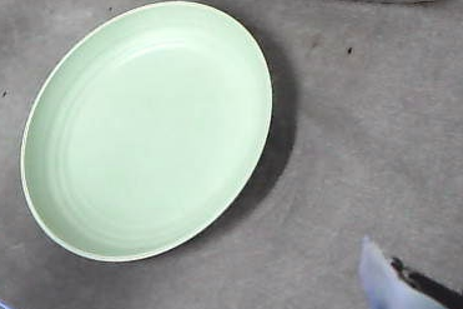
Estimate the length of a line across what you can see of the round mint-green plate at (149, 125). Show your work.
Actual size ≈ 19.8 cm
Edge pixels: (45, 233), (247, 30)
Apparent size = √((247 - 45)² + (233 - 30)²) = 286 px
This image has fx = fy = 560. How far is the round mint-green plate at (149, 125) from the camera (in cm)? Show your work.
Distance from the camera = focal length × actual size / apparent size = 560 × 19.8 / 286 = 38.8 cm
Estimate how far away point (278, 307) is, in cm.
33.0
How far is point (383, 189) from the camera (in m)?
0.329
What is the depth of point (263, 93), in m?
0.368
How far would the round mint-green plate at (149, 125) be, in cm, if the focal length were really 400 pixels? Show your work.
Distance from the camera = focal length × actual size / apparent size = 400 × 19.8 / 286 = 27.7 cm
